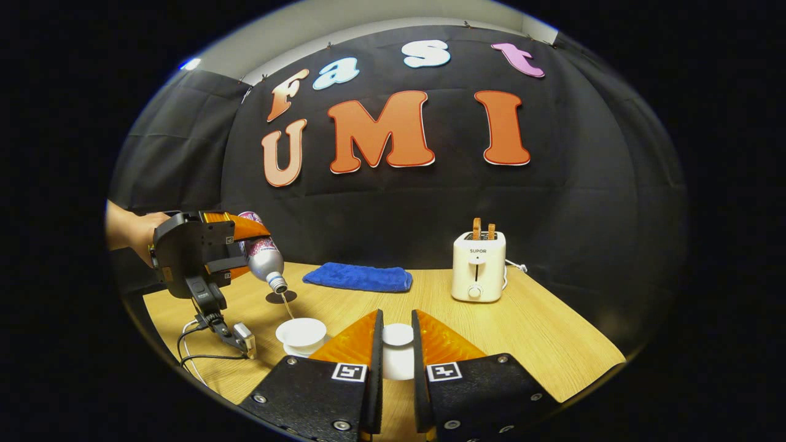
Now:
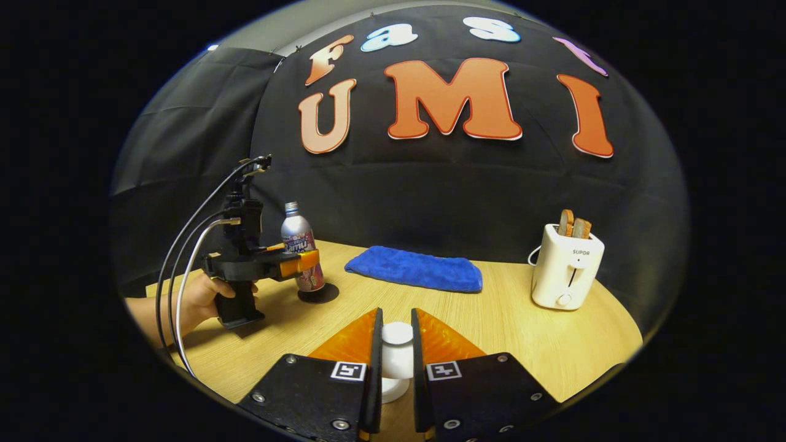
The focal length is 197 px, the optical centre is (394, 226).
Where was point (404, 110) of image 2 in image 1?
[341, 148]
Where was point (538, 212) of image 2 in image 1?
[458, 223]
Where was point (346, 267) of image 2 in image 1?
[304, 279]
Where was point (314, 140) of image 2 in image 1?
[274, 174]
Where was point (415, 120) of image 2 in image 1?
[350, 156]
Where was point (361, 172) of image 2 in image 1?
[312, 201]
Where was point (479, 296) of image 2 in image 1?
[406, 295]
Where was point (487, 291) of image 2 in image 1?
[414, 290]
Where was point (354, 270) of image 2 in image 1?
[309, 281]
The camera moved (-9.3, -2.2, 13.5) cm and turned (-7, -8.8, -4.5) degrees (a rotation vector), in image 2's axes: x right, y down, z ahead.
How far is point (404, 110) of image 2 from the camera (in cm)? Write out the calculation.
In image 1: (341, 148)
Lens distortion: too large to triangulate
Depth by eye ≈ 49.4 cm
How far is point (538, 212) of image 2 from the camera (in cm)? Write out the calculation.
In image 1: (458, 223)
Lens distortion: too large to triangulate
Depth by eye ≈ 42.6 cm
